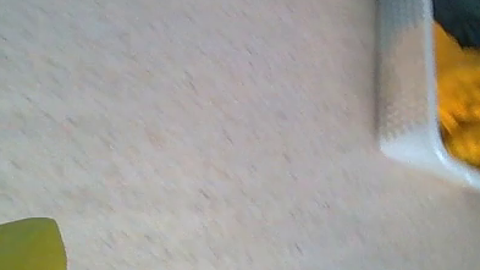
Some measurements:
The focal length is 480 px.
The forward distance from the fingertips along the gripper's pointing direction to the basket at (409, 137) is 34.4 cm.
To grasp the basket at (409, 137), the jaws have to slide right.
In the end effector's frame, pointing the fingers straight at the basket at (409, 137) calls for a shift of 12.6 cm right and 21.4 cm down.
